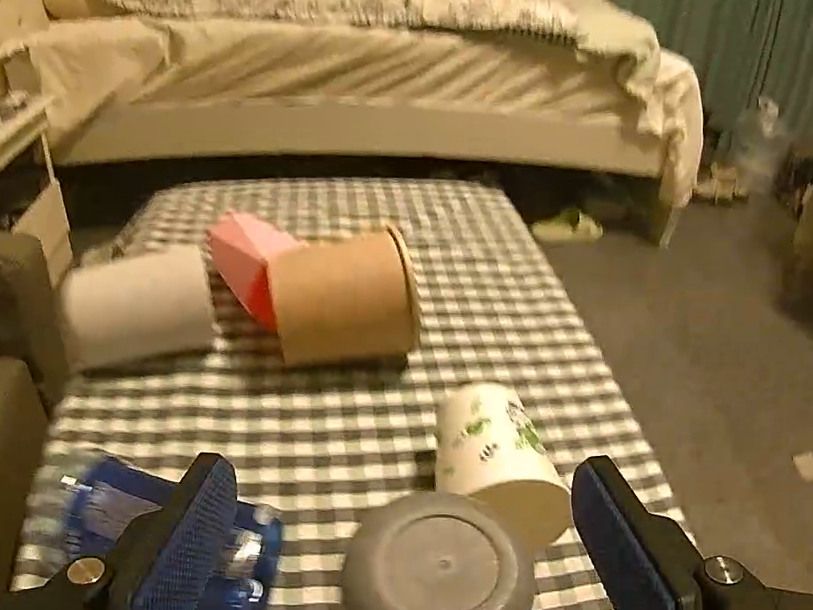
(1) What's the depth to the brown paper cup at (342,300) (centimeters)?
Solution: It's about 32.4 cm away.
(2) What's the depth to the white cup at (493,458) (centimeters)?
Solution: It's about 24.4 cm away.
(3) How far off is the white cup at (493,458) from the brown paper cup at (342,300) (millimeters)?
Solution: Straight line: 136 mm.
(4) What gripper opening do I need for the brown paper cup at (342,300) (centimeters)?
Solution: Just about 8.7 cm.
